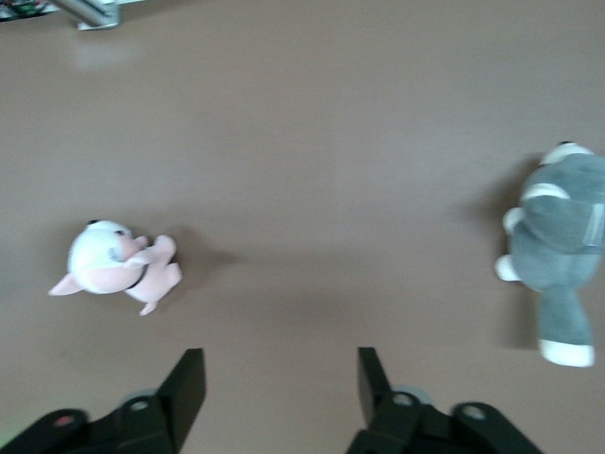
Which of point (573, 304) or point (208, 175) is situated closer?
point (573, 304)

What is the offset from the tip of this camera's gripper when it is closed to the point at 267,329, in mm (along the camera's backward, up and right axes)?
(-489, -121, -57)

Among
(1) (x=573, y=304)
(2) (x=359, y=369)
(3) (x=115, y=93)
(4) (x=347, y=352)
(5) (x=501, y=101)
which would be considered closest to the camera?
(2) (x=359, y=369)

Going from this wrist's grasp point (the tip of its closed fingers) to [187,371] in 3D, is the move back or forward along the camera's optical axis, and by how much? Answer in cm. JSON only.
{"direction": "back", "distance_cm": 2.9}

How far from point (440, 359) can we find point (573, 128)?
39.8cm

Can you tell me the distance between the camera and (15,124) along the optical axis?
0.754m

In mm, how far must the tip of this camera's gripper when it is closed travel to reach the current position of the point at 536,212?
382

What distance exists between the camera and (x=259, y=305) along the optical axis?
653 millimetres

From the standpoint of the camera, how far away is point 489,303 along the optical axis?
0.562m

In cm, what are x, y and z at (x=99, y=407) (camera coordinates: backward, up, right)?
(-75.5, -37.3, -42.8)

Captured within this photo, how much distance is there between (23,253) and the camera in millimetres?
775

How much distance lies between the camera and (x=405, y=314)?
0.594m

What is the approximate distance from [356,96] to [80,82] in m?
0.541

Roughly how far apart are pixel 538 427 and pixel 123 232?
713mm

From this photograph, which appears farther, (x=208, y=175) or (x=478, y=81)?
(x=208, y=175)

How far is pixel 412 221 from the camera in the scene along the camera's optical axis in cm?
58.0

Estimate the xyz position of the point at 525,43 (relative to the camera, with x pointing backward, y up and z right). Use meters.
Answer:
(-0.523, 0.268, 0.318)

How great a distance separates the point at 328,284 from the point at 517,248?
0.288 meters

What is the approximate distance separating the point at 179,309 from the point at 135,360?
0.152 meters

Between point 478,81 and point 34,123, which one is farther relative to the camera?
point 34,123

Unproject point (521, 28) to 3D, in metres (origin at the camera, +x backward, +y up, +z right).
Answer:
(-0.523, 0.288, 0.312)

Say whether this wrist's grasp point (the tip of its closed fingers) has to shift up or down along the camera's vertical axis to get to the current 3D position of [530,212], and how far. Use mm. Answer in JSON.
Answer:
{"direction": "up", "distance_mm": 79}

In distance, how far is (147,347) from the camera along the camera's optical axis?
716mm

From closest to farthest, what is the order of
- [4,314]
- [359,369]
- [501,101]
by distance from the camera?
[359,369]
[501,101]
[4,314]

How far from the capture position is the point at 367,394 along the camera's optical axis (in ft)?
0.430

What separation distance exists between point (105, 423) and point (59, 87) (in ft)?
2.698

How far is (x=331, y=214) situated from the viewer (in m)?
0.610
